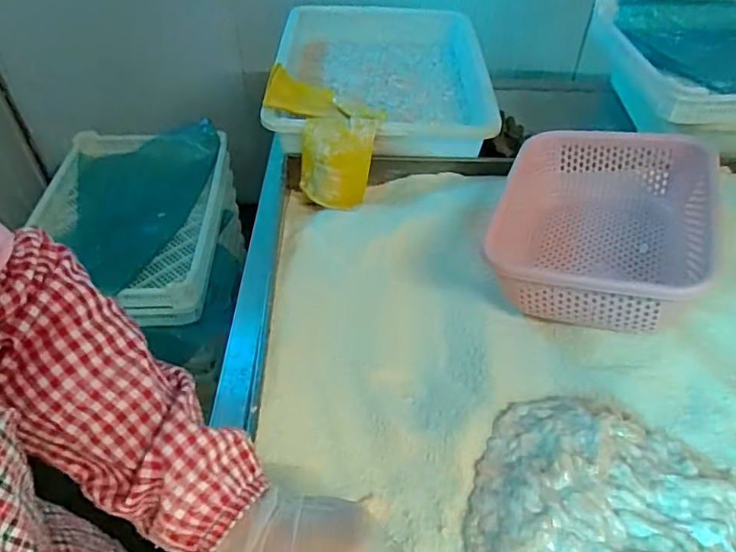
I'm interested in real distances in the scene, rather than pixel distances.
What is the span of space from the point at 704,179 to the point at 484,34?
30.25 inches

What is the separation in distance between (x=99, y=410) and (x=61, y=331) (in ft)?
0.174

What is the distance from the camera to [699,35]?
0.952 m

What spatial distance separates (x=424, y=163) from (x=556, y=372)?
13.89 inches

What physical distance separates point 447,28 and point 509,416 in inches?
24.82

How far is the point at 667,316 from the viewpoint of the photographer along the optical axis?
0.627m

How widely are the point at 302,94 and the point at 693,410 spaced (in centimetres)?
62.4

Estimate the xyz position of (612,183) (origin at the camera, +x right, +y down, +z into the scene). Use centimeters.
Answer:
(33.9, -12.8, 76.4)

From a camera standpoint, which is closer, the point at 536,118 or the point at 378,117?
the point at 378,117

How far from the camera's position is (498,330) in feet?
2.144

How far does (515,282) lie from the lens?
23.21 inches

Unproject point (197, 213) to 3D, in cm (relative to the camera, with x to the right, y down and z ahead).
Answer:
(-32.8, -12.1, 108.3)

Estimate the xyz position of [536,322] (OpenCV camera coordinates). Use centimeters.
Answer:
(20.3, 5.5, 66.4)

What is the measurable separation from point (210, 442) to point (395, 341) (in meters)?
0.321

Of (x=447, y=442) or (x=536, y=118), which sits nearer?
(x=447, y=442)

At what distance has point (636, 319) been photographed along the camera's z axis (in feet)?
1.977

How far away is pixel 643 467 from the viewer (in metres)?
0.494

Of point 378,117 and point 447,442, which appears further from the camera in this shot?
point 378,117

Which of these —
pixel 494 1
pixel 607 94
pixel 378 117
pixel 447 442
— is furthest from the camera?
pixel 494 1

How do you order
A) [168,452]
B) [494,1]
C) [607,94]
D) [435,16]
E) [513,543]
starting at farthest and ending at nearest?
[494,1]
[607,94]
[435,16]
[513,543]
[168,452]

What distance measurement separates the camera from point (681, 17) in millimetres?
947

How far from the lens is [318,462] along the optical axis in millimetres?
543

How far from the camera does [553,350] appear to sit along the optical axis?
2.069 ft
